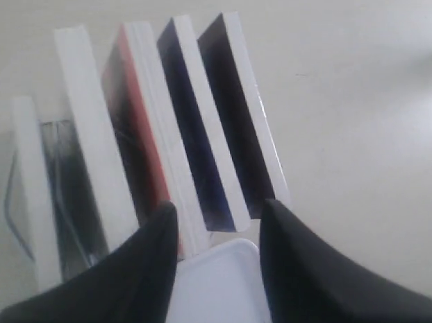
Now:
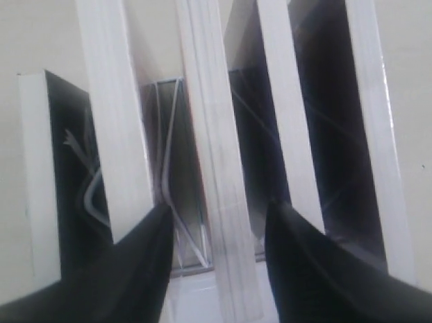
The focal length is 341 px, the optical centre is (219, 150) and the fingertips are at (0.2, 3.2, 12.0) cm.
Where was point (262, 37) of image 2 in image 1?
[186, 67]
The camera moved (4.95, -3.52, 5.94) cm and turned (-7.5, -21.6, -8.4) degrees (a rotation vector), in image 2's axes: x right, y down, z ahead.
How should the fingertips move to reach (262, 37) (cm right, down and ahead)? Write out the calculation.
Match in image 1: (186, 67)
Lens distortion: small
Corrected for the turn = (186, 67) rotated by (7.5, 21.6, 8.4) degrees = (336, 18)
Shift in x = 336 - 262 = 74 px
Pixels from centre = 336 - 219 = 117 px
Depth = (focal length * move right - pixels from centre * move ahead) / shift = (341 * 4.95 - 117 * 5.94) / 74 = (1687.95 - 694.98) / 74 = 992.97 / 74 = 13.4 cm
Right of the camera = (x - centre x) * depth / focal length = (262 - 219) * 13.4 / 341 = 1.7 cm
Down from the camera = (y - centre y) * depth / focal length = (37 - 150) * 13.4 / 341 = -4.4 cm
From the fingertips = (right, down, depth) - fingertips = (1.7, -4.4, 13.4) - (0.2, 3.2, 12.0) = (1.5, -7.6, 1.4) cm
Between the fingers? no
